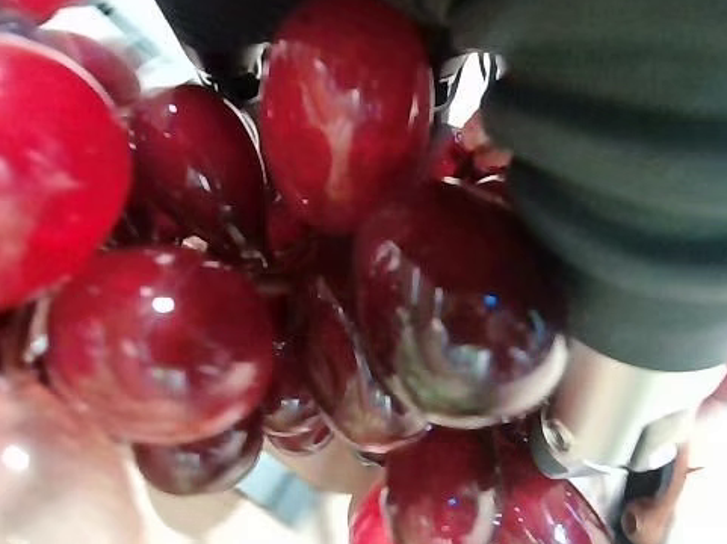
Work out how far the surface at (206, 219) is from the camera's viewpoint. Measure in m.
Around 0.081 metres
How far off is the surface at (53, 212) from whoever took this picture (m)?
Around 0.065 metres
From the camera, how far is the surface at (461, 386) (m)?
Around 0.063 metres
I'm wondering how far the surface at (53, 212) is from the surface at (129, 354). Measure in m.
Around 0.021 metres
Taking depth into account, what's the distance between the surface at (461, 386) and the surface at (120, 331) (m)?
Around 0.048 metres
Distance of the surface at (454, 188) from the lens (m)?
Around 0.067 metres
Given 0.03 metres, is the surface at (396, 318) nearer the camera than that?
No
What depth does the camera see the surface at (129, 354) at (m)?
Around 0.068 metres
